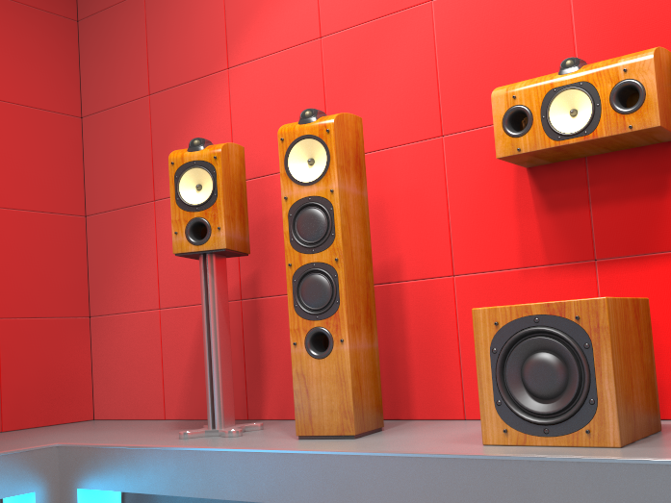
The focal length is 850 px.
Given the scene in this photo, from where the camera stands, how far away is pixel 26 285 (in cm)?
388

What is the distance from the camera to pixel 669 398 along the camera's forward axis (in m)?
2.56

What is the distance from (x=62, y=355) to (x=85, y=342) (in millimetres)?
146

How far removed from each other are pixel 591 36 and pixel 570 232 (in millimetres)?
628

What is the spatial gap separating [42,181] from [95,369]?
0.94 metres

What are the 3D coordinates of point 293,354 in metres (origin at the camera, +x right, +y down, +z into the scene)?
(-0.13, 0.32, 2.68)

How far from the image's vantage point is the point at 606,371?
2056 mm

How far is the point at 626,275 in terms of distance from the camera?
104 inches

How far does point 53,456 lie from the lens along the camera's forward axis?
2973 mm

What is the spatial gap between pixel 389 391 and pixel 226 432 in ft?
2.07

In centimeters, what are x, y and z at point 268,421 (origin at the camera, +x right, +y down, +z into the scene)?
(-27, 68, 339)

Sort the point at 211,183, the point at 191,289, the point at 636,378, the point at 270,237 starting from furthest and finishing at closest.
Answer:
the point at 191,289
the point at 270,237
the point at 211,183
the point at 636,378

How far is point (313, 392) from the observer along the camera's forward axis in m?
2.64

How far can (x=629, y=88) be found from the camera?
247 centimetres

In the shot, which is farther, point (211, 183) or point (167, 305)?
point (167, 305)

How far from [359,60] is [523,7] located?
665mm

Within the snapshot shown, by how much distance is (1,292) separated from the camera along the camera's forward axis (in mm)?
3774

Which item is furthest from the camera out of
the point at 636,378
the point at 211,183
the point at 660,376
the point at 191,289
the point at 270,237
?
the point at 191,289

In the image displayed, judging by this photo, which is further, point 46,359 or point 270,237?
point 46,359

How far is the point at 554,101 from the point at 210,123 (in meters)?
1.67

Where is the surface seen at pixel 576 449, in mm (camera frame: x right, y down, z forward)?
(577, 476, 2054)

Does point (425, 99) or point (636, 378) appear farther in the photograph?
point (425, 99)

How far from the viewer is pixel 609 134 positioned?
247 cm
